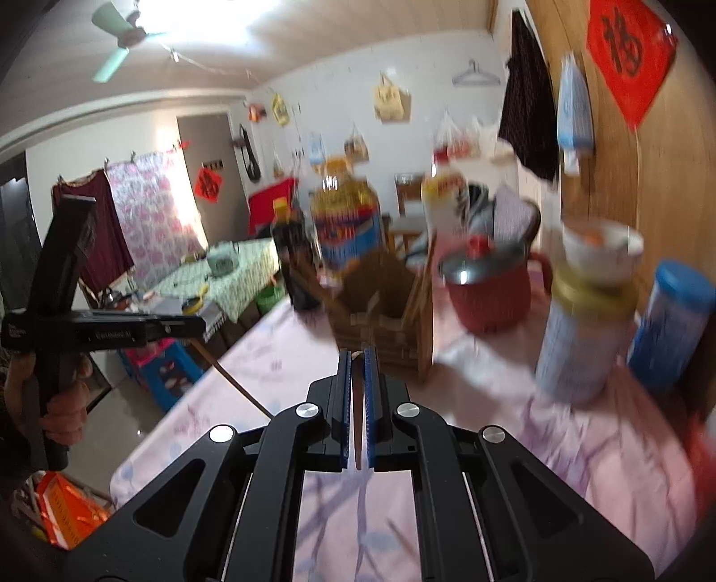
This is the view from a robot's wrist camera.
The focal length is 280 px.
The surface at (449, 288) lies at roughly 463 millimetres from the camera.
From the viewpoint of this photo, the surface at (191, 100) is 1917 millimetres away.
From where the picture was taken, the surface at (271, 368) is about 490 millimetres away.
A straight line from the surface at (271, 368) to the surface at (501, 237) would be 940 millimetres long.
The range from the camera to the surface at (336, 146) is 2499 millimetres.
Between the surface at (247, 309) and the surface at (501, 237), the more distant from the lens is the surface at (247, 309).
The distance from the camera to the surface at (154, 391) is 1107 millimetres.
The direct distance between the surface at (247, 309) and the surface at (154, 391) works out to 1059 millimetres.
